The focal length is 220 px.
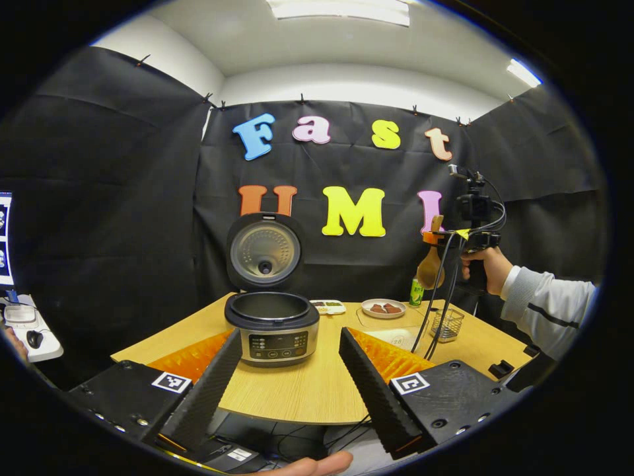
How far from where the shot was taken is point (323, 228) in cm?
107.5

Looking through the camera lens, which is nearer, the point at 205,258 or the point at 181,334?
the point at 181,334

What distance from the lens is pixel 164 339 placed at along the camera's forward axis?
40.3 cm

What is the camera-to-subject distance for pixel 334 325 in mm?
683

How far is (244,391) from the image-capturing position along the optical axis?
0.288 metres

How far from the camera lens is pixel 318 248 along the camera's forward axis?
1.062m

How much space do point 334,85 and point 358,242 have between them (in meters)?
1.322

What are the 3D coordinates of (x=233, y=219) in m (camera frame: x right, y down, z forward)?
(-0.444, -0.111, 1.054)

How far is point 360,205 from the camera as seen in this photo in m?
1.079

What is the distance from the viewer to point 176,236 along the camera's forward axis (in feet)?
2.970

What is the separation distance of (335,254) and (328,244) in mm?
71

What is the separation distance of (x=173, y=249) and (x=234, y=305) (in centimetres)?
70.5

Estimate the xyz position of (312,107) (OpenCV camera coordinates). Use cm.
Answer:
(-0.6, -97.6, 113.8)

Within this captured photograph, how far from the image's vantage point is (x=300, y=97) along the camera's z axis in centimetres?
116.3

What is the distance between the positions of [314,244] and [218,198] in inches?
23.69

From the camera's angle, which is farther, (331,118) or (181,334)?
(331,118)

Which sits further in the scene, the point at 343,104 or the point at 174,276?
the point at 343,104
